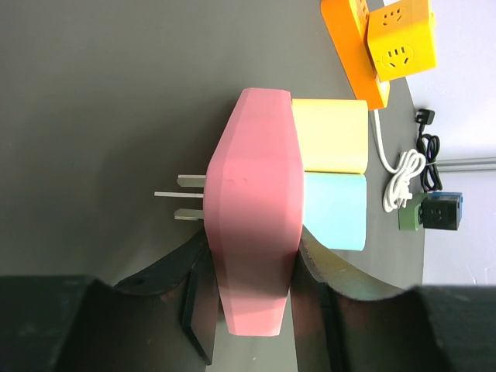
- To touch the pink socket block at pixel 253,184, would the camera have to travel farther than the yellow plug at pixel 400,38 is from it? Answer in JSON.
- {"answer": "no"}
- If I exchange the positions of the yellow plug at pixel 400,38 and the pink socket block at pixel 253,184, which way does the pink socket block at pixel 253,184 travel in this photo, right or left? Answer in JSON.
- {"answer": "right"}
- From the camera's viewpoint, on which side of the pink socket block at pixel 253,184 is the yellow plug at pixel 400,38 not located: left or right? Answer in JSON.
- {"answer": "left"}
